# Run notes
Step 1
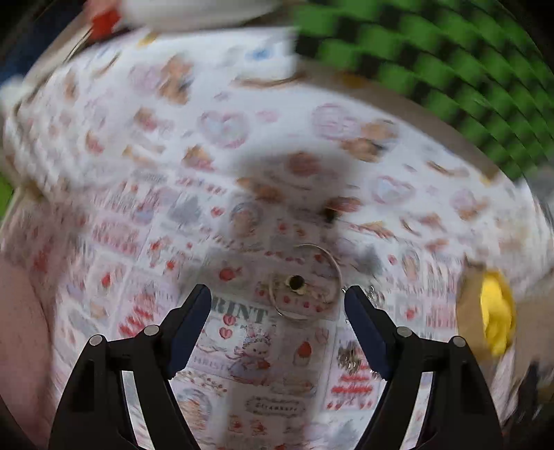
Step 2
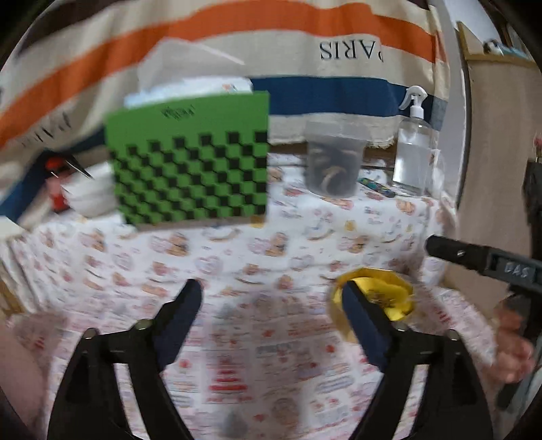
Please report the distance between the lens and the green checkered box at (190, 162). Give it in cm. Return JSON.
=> {"result_cm": 18.7}
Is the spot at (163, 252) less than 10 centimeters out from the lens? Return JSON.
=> {"result": false}
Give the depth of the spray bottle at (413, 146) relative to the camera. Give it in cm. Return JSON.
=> {"result_cm": 29.4}
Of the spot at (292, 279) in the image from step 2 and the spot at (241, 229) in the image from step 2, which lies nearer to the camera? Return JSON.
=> {"result": "spot at (241, 229) in the image from step 2"}
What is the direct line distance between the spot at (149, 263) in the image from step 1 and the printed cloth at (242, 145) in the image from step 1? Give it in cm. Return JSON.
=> {"result_cm": 11.8}
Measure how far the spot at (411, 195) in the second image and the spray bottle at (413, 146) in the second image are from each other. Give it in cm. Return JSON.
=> {"result_cm": 9.3}
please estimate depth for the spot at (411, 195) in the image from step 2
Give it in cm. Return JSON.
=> {"result_cm": 30.9}
